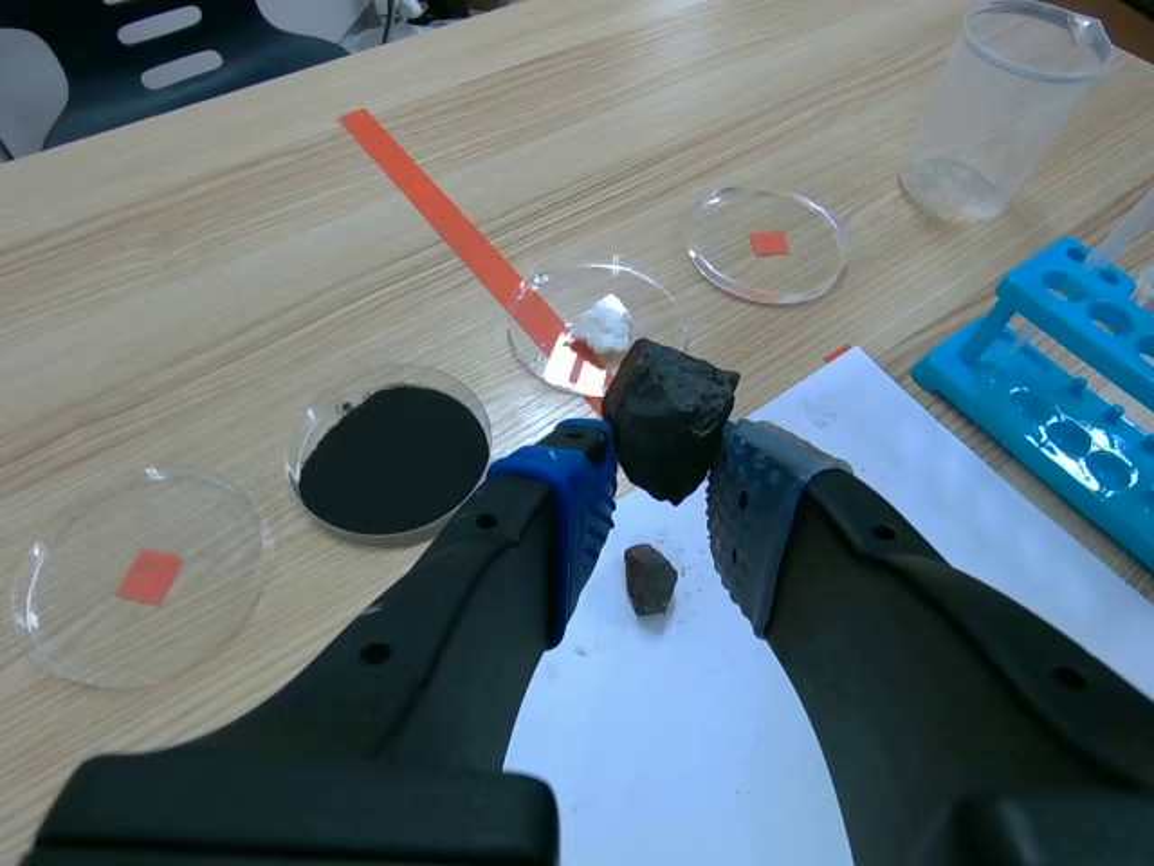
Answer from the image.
[request] For the small stone at [651, 576] and the dark rock at [668, 405] to be equally far from the camera by moving only the small stone at [651, 576], should the small stone at [651, 576] go away from the camera or toward the camera? Return JSON.
[reply] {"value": "toward the camera"}
[request] Ranking the objects by how close they appear to the image's bottom edge, closest first, does the dark rock at [668, 405] rank above the small stone at [651, 576]? Return JSON.
[reply] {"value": "no"}
[request] To bring the camera into contact with one of the small stone at [651, 576] or the dark rock at [668, 405], which needs more travel? Return JSON.
[reply] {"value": "the small stone"}
